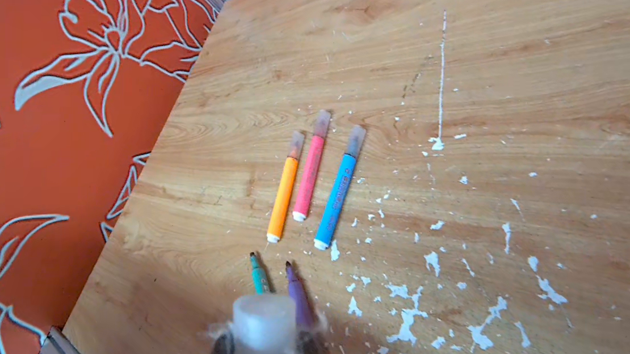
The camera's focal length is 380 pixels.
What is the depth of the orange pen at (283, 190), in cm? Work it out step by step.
Actual size ≈ 13.8 cm
Edge pixels: (272, 242), (298, 131)
Size in pixels = √((298 - 272)² + (242 - 131)²) = 114 px
Depth = focal length × actual size / size in pixels = 380 × 13.8 / 114 = 46.0 cm
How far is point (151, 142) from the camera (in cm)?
81.8
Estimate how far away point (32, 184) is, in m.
0.66
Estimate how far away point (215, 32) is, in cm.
85.8
